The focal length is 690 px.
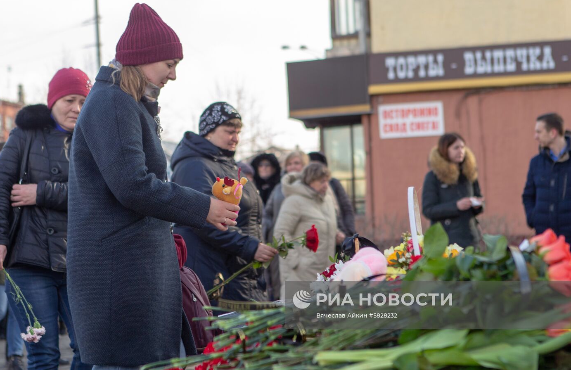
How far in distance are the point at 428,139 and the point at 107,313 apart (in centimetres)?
1341

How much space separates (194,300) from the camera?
2.86 m

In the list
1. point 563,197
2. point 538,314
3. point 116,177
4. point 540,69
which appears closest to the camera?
point 538,314

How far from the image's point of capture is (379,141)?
50.9 feet

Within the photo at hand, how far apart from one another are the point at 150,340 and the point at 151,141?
75 cm

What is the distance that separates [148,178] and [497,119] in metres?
13.7

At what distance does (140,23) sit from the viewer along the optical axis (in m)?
2.75

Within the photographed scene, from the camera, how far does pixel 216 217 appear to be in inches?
104

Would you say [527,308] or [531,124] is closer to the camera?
[527,308]

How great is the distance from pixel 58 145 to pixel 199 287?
54.8 inches

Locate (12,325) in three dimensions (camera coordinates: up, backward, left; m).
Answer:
(-1.15, -5.66, 2.24)

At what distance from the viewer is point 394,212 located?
15.3 metres

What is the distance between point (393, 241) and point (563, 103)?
5433 mm

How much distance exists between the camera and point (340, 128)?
16548mm

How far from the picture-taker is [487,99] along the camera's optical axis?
15.0m

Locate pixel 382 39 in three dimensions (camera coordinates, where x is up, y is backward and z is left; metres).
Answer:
(3.22, -15.31, -2.15)

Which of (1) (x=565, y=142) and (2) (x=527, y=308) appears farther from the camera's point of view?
(1) (x=565, y=142)

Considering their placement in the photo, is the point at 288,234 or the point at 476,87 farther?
the point at 476,87

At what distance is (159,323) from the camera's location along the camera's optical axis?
258 cm

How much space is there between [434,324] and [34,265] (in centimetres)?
265

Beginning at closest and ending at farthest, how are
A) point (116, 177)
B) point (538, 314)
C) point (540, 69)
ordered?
point (538, 314) → point (116, 177) → point (540, 69)

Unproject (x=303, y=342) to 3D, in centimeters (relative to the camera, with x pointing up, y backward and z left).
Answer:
(-42, -184, -5)

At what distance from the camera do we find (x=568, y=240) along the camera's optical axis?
215 inches
